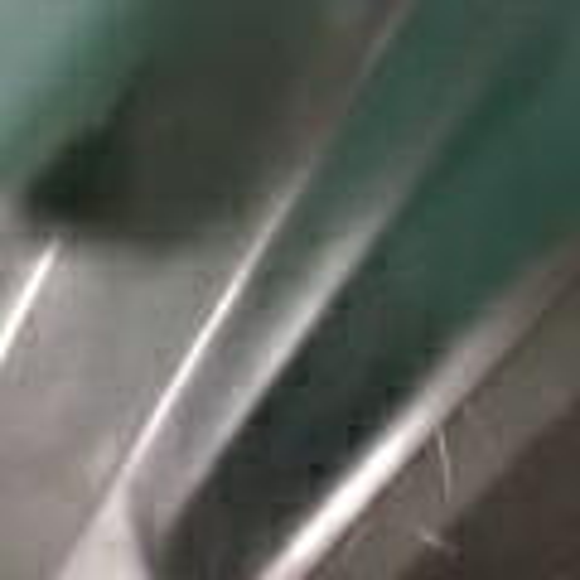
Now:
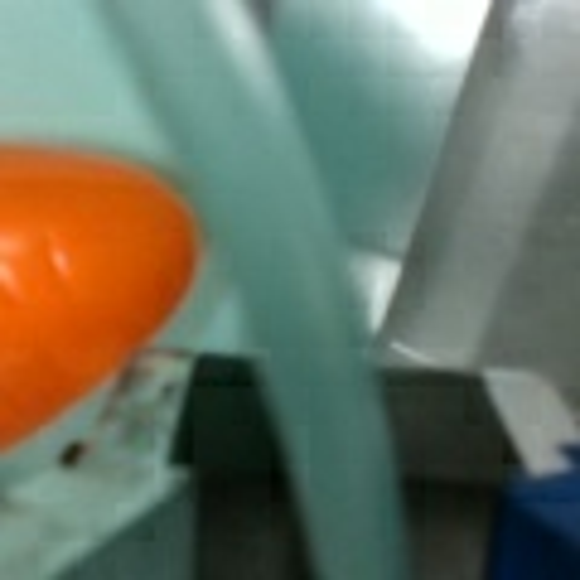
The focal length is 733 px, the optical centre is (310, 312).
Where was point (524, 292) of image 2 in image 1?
out of view
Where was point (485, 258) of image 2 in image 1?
out of view
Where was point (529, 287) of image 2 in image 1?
out of view
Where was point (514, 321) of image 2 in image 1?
out of view
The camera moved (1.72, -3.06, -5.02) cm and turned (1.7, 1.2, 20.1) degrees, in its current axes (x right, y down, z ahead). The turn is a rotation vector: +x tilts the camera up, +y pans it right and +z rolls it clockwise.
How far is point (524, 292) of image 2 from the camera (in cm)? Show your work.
Match in image 1: out of view, so can't triangulate
Estimated depth ≈ 17.4 cm
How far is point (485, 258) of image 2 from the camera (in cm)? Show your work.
Match in image 1: out of view, so can't triangulate
Estimated depth ≈ 17.3 cm
